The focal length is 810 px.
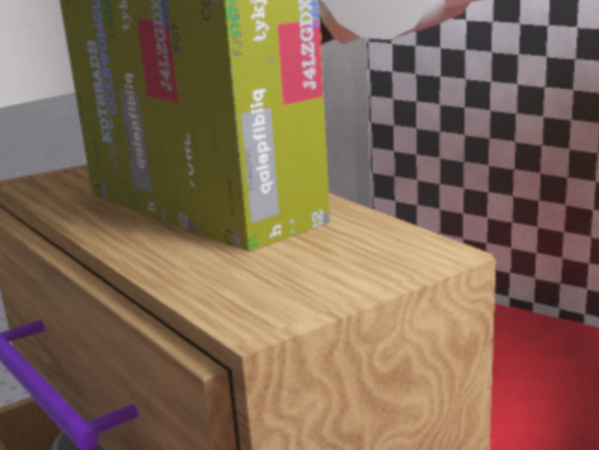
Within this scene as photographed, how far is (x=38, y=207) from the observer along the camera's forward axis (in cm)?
57.8

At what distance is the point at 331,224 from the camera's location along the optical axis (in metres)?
0.516

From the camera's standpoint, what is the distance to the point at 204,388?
377 mm

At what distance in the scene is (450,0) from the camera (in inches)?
24.60

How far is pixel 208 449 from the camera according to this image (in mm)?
391

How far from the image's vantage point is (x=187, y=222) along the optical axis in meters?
0.517

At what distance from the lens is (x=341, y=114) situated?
1.826m
